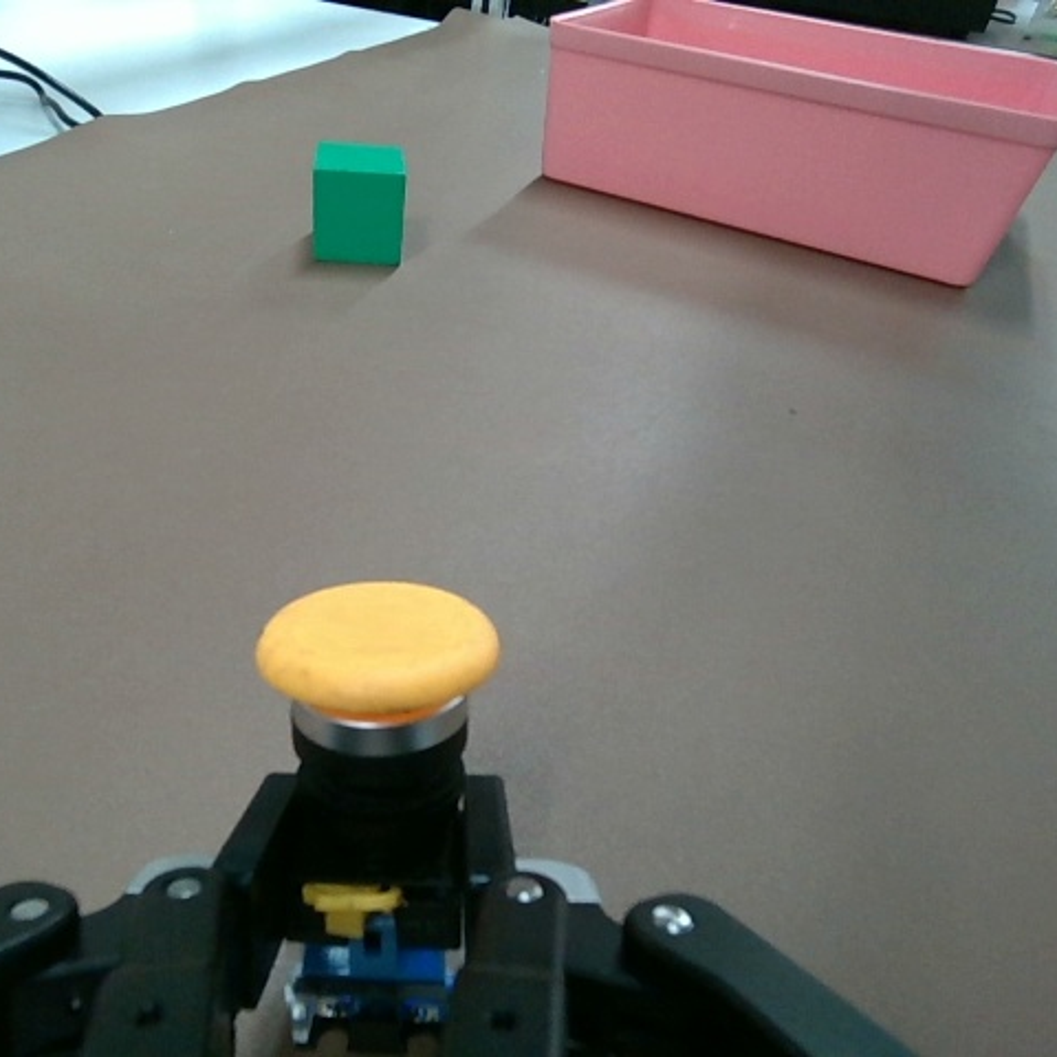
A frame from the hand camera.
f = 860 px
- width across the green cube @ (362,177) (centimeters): 4.8
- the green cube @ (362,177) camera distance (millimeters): 440
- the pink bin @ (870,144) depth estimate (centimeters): 50.5
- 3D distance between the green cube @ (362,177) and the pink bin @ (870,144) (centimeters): 30.8
